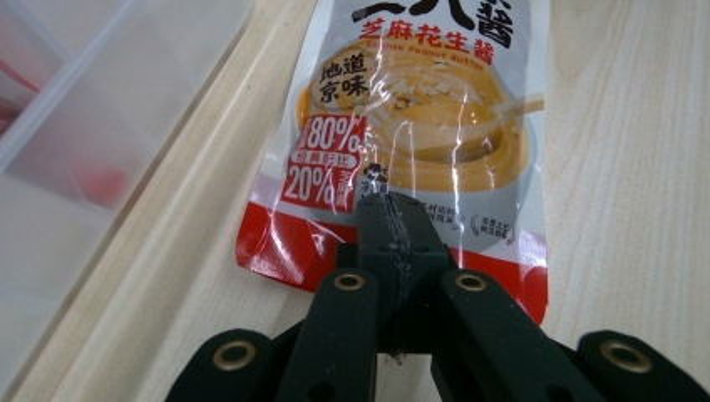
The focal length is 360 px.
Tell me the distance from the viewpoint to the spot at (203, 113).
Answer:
0.134 metres
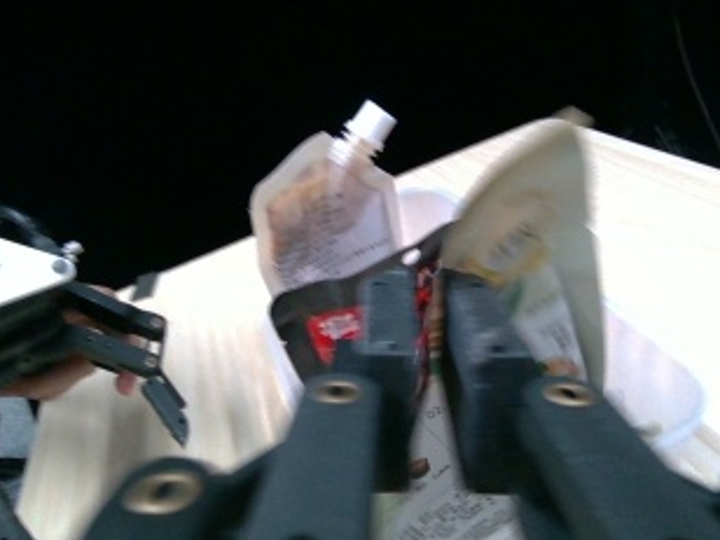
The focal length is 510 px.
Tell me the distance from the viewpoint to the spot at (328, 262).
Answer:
0.291 metres
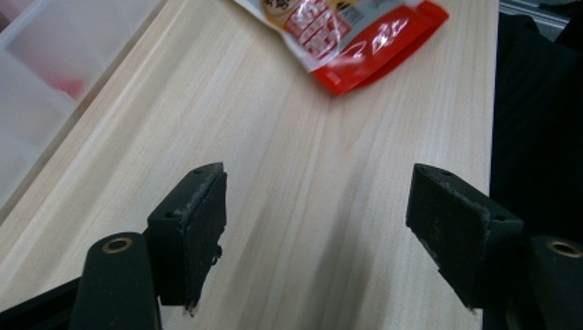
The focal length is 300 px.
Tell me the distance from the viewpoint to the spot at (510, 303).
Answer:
0.066 metres
